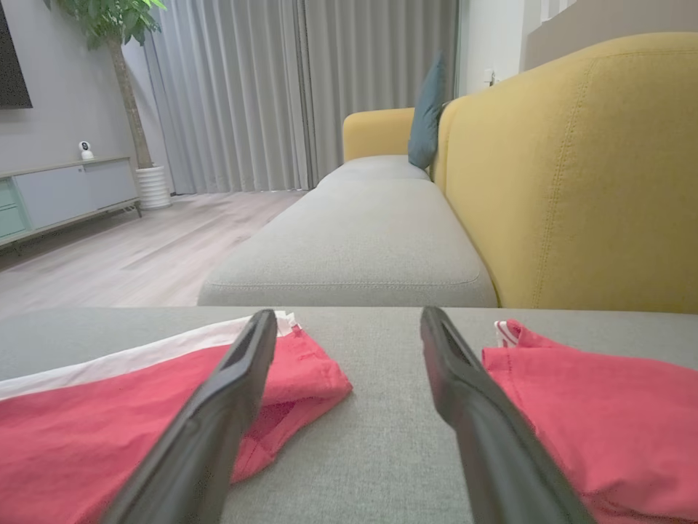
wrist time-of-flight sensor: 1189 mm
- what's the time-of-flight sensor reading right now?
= the time-of-flight sensor reads 1189 mm.
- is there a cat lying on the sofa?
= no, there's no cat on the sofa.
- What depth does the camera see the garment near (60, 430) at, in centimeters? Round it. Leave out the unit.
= 21
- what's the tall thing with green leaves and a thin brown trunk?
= it's a potted plant.
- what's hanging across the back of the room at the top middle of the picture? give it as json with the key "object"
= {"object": "grey curtains"}
